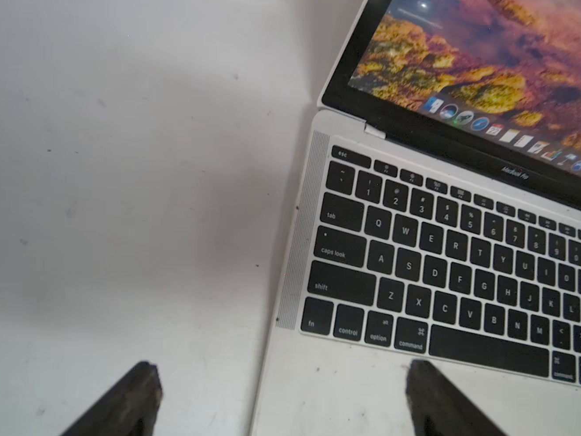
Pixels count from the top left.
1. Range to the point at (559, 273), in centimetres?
Roughly 21.8 cm from the viewpoint.
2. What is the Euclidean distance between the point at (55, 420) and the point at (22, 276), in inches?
Straight line: 2.4 in.
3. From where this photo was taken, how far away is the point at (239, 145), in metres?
0.168 m, roughly.
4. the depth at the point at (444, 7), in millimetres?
Around 127 mm.
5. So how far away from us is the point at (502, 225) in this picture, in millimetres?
208 mm, roughly.
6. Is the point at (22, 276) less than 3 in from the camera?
No
